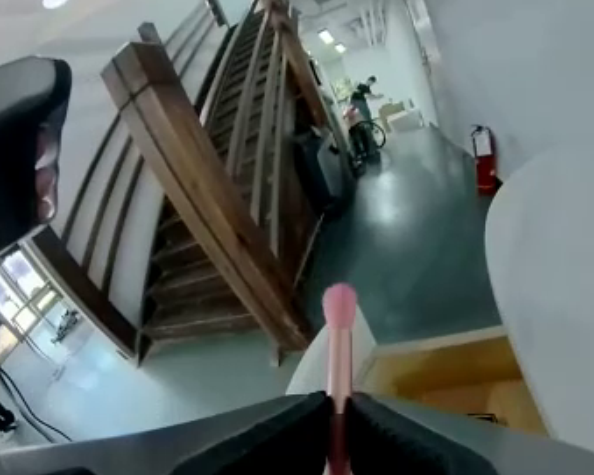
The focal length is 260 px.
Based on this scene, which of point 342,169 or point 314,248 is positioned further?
point 342,169

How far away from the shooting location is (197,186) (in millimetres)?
839

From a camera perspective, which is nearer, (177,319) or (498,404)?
(498,404)

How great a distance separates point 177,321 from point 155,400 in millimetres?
517

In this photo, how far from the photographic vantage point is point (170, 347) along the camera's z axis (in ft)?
5.58

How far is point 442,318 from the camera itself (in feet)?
3.27

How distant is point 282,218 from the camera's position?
1.60m

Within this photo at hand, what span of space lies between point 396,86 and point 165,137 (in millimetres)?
3738

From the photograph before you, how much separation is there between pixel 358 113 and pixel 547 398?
13.145ft

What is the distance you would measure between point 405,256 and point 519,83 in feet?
3.54

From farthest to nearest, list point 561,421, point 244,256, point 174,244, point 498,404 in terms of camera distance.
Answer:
1. point 174,244
2. point 244,256
3. point 498,404
4. point 561,421

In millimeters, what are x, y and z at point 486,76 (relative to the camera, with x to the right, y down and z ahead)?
(1069, -999, 1207)

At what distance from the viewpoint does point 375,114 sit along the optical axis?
370.5 centimetres

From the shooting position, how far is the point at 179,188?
859mm

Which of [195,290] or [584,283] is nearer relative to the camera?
[584,283]

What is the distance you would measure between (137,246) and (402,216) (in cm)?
208.1

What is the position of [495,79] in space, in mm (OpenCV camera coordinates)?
(1040, -910, 1105)

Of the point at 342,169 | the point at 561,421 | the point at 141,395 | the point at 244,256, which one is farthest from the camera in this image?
the point at 342,169

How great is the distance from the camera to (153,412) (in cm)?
130.6

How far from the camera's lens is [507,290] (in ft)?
0.39

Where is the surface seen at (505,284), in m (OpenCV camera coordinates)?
(0.121, 0.026, 0.123)

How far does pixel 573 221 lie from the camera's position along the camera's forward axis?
0.424 ft

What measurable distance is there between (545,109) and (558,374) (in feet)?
4.00
